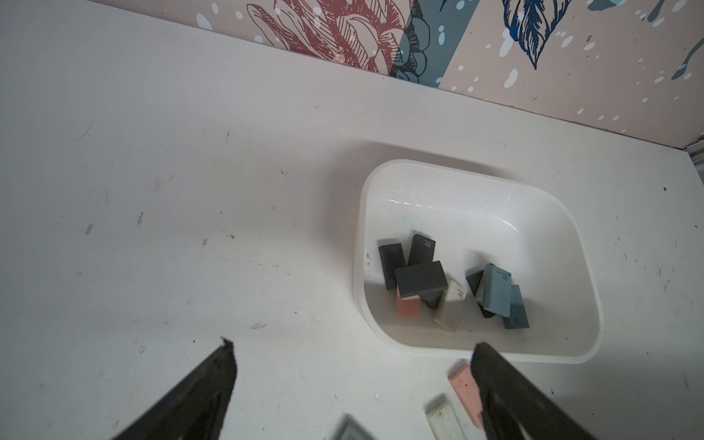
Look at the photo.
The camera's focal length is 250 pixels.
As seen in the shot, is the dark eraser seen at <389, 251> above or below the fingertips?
The dark eraser seen at <389, 251> appears above the fingertips in the shot.

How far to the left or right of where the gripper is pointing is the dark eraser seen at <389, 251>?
Best guess: 1.7 inches right.

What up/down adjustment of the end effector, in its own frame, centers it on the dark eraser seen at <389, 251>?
The up/down offset of the dark eraser seen at <389, 251> from the tool axis, in the tool frame, is 2.6 inches down.

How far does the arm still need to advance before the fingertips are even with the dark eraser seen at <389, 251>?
Estimated 6.3 inches.

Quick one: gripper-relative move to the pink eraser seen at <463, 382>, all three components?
4.4 inches right, 6.2 inches down and 3.3 inches forward in the gripper frame.

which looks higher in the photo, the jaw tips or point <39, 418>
In the photo, the jaw tips appear higher than point <39, 418>.

